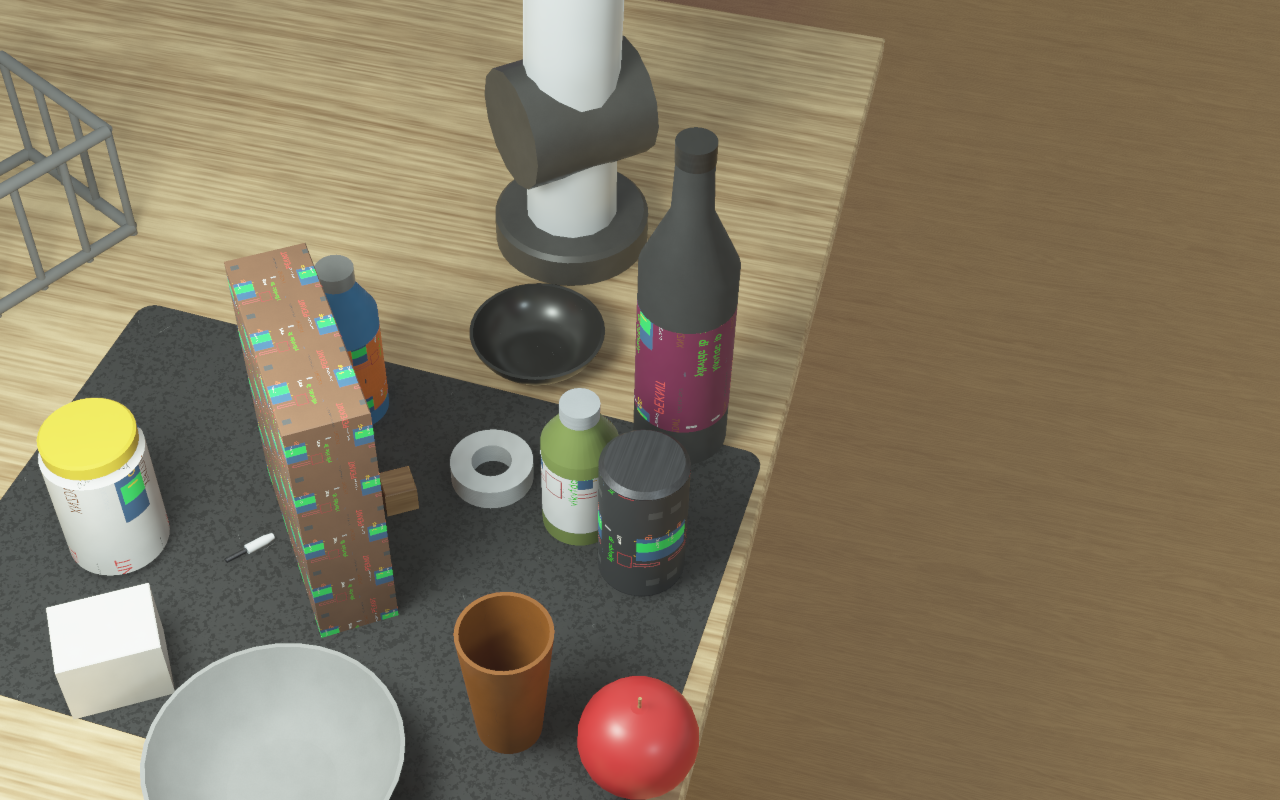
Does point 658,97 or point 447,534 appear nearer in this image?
point 447,534

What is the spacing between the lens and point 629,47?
1444 mm

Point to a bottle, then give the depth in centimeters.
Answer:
[573, 467], 126.7 centimeters

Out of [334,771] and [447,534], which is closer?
[334,771]

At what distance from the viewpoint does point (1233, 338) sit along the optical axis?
243.6 centimetres

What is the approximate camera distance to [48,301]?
4.927 ft

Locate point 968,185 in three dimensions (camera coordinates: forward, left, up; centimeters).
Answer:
(264.6, -50.1, 32.7)

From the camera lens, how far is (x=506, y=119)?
1.449m

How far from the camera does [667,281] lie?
49.31 inches

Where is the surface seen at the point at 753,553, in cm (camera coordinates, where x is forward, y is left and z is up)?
(216.1, -14.1, -19.1)

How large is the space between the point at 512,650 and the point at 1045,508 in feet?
3.897

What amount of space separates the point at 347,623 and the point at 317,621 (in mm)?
22

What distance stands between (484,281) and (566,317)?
94 mm

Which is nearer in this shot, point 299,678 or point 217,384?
point 299,678

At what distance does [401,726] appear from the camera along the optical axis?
116.7cm

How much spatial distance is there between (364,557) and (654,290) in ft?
0.927

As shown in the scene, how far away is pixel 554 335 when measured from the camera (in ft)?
4.858

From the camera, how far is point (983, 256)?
2.539 m

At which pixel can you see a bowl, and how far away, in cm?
[537, 333], 148.2 cm
